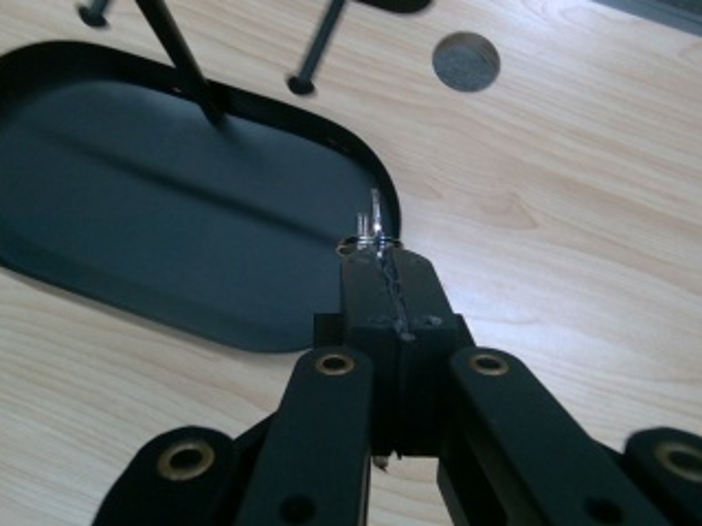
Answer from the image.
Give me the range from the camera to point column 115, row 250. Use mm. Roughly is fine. 308 millimetres
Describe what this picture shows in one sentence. A black robotic gripper with its jaws closed around some small shiny metal items is held above a light wood surface, beside a dark tray with rounded corners.
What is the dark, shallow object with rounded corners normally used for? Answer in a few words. Holding or carrying things
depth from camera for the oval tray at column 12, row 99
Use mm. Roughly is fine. 321 millimetres
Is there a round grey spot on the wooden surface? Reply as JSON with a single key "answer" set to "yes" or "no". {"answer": "yes"}
